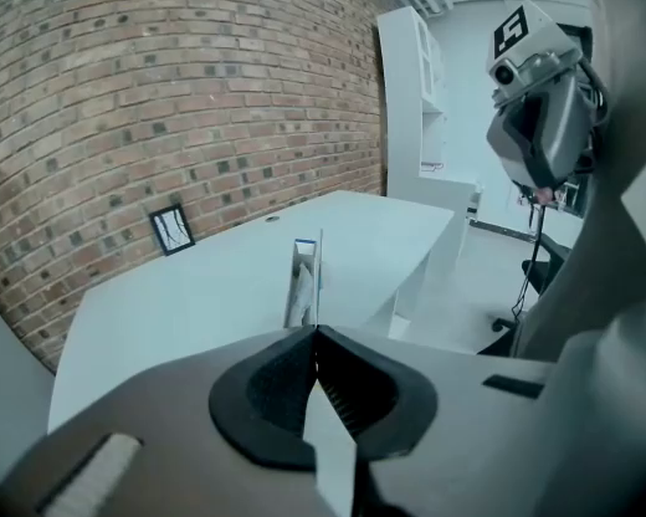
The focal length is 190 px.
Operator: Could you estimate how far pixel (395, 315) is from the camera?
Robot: Pixel (395, 315) has a depth from the camera of 108.8 cm.
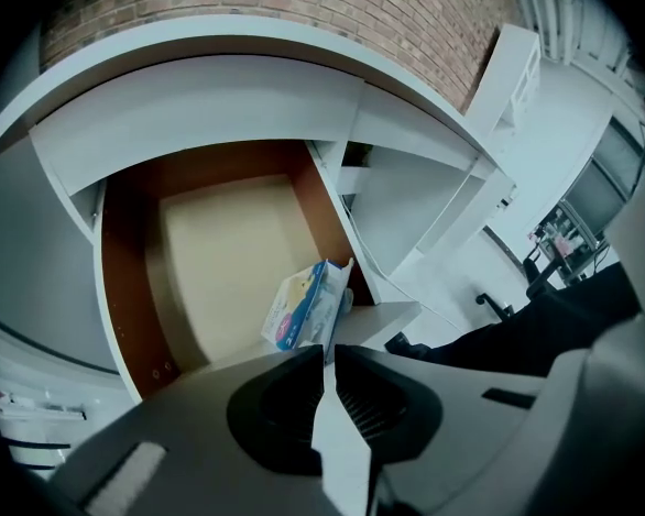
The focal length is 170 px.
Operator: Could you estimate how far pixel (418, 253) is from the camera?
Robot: Pixel (418, 253) has a depth from the camera of 99.5 cm.
